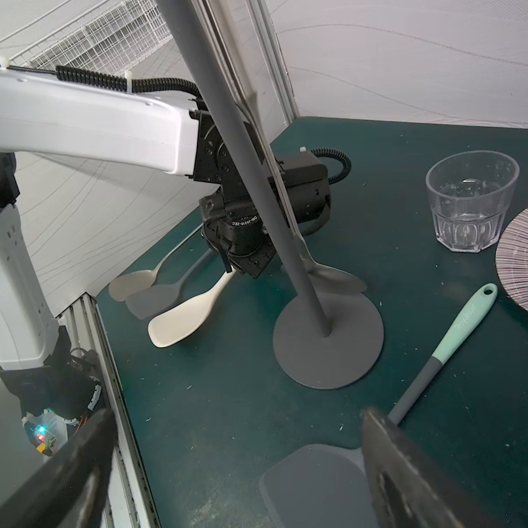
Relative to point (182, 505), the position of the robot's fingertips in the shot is higher.
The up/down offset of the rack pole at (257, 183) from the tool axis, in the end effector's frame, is 1.2 inches up.
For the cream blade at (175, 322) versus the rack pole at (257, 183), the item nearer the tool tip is the rack pole.
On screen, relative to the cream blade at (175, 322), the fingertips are lower.
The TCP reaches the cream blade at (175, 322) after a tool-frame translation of 3.9 inches to the left, 8.7 inches down and 13.1 inches forward.
